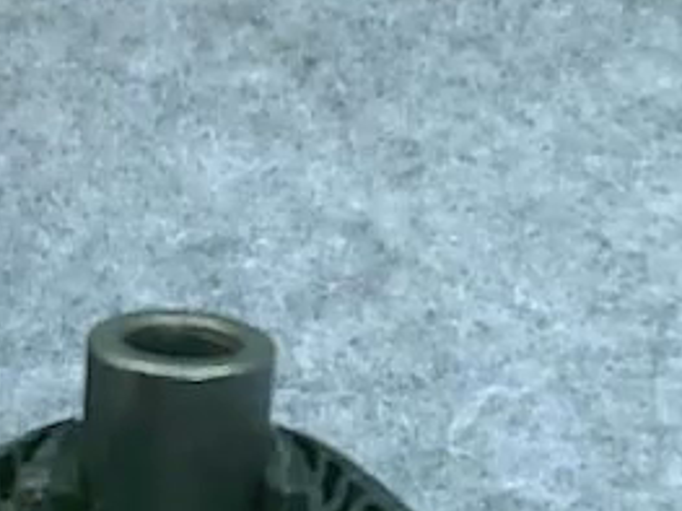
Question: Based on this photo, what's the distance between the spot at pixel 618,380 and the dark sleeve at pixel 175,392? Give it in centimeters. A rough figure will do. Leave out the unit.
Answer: 8

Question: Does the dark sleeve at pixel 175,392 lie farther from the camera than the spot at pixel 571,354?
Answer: No.

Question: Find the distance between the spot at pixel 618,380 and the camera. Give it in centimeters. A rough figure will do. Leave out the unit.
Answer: 17

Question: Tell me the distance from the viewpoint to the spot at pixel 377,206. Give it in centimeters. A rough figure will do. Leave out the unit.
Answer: 18

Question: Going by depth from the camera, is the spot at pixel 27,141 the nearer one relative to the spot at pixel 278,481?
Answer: No.

